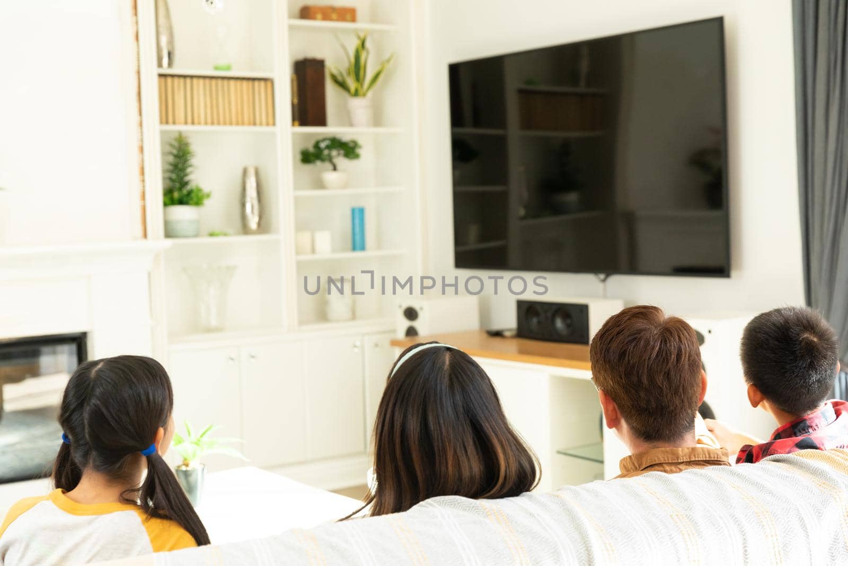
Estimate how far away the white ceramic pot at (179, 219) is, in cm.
439.1
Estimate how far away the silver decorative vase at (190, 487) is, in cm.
255.7
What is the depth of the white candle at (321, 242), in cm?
478.9
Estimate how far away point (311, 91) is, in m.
4.715
